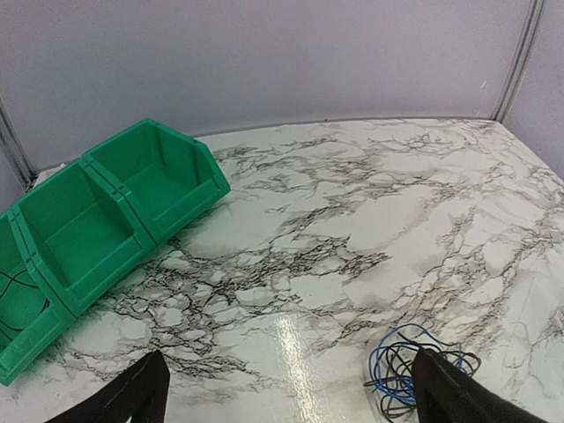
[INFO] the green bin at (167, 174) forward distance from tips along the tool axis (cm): 35.6
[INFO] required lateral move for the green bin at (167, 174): left
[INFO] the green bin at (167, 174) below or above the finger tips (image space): above
